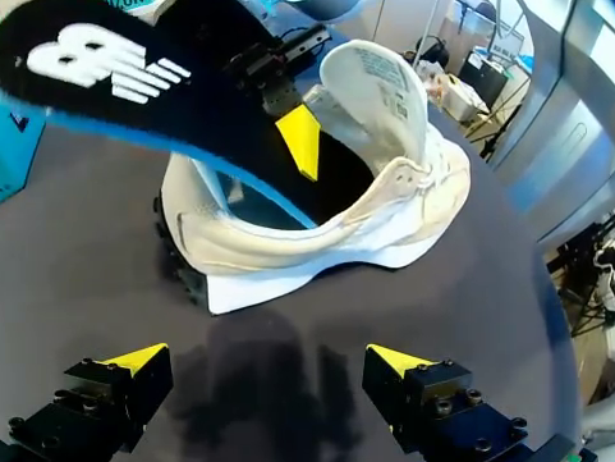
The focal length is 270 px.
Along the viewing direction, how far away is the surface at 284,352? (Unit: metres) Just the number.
0.181

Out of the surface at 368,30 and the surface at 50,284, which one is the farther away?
surface at 368,30

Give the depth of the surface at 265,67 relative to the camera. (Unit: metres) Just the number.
0.160

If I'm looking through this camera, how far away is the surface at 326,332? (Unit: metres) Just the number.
0.193

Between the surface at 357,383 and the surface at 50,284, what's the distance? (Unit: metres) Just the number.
0.287

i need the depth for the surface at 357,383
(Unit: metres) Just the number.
0.177

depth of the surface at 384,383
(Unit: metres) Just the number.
0.089

